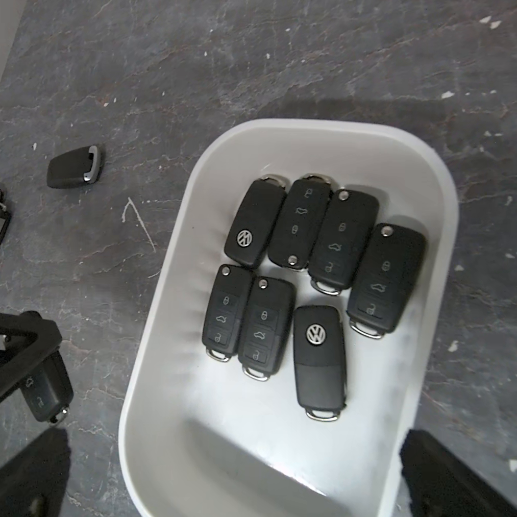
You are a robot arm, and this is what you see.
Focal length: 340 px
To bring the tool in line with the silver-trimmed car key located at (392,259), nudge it right.
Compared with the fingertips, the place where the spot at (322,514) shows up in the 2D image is lower.
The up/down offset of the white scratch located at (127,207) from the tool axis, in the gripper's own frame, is 0.037 meters down.
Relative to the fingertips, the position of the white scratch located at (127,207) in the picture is higher.
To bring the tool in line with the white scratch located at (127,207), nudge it left.
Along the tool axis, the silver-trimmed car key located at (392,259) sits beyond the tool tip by 0.129 meters.
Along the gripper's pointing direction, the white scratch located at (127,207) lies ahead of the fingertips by 0.274 meters.
